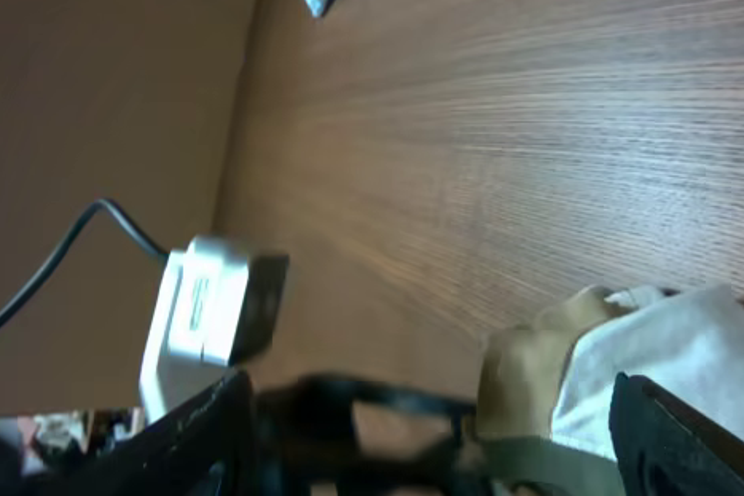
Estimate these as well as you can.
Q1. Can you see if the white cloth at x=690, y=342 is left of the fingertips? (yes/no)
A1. no

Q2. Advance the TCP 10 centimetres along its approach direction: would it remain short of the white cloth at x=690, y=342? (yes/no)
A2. no

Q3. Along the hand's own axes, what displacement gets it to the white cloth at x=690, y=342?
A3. 7.4 centimetres right / 3.1 centimetres down / 5.3 centimetres forward

